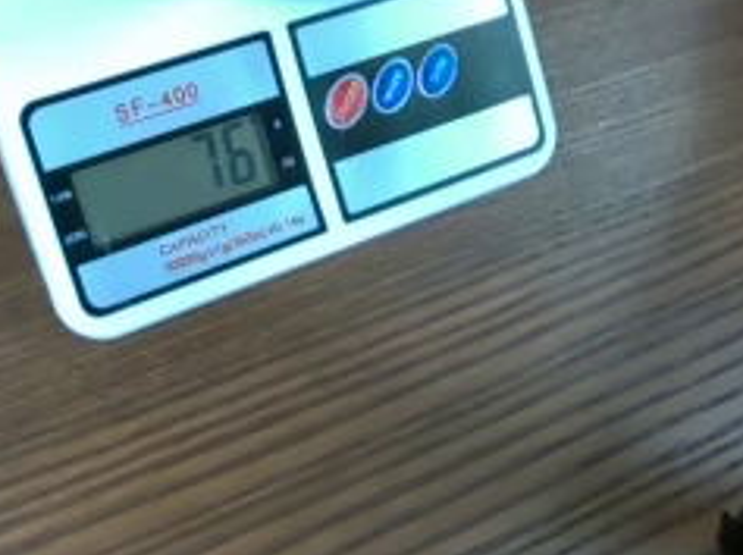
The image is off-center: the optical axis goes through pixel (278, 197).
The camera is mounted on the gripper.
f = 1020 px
Operator: Please state where the display is relative to the camera as three numbers (x, y, z) in cm, using axes x right, y down, z forward.
Robot: (-2.7, -0.4, 25.7)
